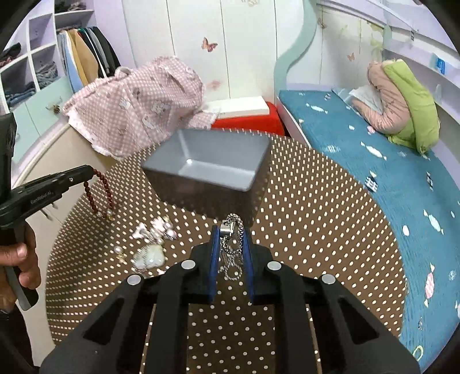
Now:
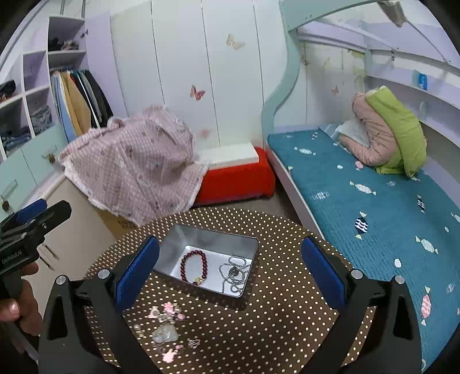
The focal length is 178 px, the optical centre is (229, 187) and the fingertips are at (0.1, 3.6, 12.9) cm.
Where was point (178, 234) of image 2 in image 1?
[180, 142]
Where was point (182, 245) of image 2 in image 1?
[183, 159]
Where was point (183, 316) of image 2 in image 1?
[174, 234]
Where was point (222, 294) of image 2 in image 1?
[226, 187]
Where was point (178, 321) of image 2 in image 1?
[167, 240]
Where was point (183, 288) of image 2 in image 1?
[179, 201]
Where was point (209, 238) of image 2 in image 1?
[215, 144]
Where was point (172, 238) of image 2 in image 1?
[172, 150]
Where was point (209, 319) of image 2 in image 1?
[205, 237]
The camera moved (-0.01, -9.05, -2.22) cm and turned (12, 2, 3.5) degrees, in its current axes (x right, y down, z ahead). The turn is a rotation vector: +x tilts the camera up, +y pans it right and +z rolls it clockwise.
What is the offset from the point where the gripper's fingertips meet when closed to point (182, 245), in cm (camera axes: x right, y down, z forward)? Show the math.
Match in image 1: (183, 159)
Lens distortion: too large to triangulate
Depth ≈ 30.2 cm
Right of the camera ≈ -8.6 cm
Down from the camera ≈ 10.5 cm
From the fingertips = (right, down, depth) − fingertips = (-8.6, 10.5, 30.2) − (0.1, 3.6, 12.9) = (-8.7, 6.9, 17.3) cm
Between the fingers? no
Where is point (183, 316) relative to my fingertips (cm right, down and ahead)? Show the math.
Match in image 1: (174, 234)
Lens distortion: too large to triangulate
Depth ≈ 20.4 cm
Right of the camera ≈ -6.8 cm
Down from the camera ≈ 19.0 cm
From the fingertips = (right, down, depth) − fingertips = (-6.8, 19.0, 20.4) − (0.1, 3.6, 12.9) = (-6.9, 15.4, 7.5) cm
Between the fingers? no
